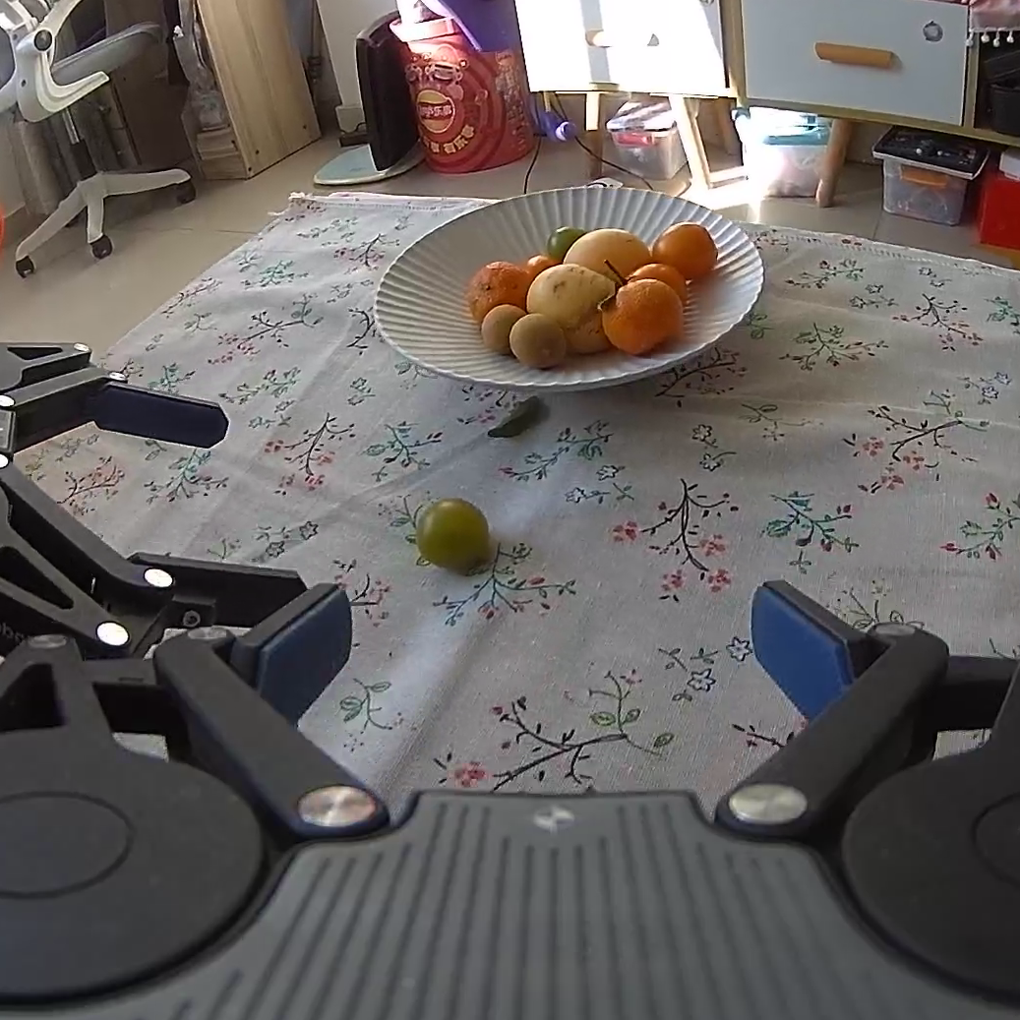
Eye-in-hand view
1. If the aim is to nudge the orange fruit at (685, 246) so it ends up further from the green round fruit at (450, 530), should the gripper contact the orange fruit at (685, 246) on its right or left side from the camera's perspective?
left
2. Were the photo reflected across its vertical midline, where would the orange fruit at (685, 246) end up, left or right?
left
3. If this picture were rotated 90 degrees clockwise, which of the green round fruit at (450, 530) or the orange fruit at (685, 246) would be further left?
the green round fruit
